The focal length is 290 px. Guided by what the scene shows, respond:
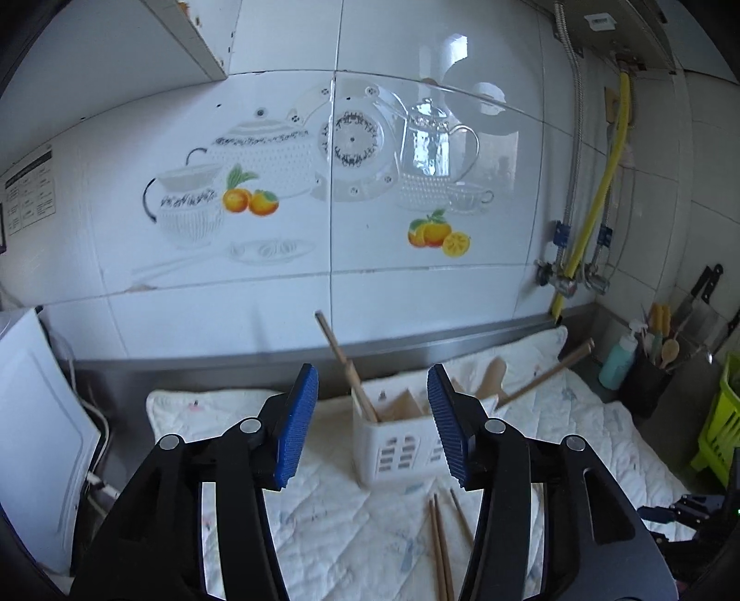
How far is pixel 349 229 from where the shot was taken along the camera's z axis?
1.115 feet

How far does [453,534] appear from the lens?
0.241 m

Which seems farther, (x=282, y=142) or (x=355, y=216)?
(x=355, y=216)

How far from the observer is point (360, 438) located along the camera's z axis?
10.80 inches

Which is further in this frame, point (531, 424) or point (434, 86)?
point (531, 424)

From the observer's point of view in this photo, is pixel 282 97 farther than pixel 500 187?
No

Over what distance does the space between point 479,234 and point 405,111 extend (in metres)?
0.207

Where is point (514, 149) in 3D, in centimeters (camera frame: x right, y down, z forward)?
(21.5, -22.6, 34.8)

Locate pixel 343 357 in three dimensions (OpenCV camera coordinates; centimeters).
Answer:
(-2.8, 5.7, 27.3)

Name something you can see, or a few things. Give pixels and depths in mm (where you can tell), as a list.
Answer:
- holder (393, 444): 262 mm
- green rack (719, 430)

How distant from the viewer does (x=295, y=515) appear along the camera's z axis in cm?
26.0

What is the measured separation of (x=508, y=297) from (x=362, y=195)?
0.314 m

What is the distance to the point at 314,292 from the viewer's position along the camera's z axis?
0.363 meters

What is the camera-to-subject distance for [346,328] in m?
0.401

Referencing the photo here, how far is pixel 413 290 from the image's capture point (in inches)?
15.89

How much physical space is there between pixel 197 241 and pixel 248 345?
15.9 centimetres

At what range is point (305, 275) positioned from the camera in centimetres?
35.0

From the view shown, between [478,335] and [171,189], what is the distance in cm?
49.5
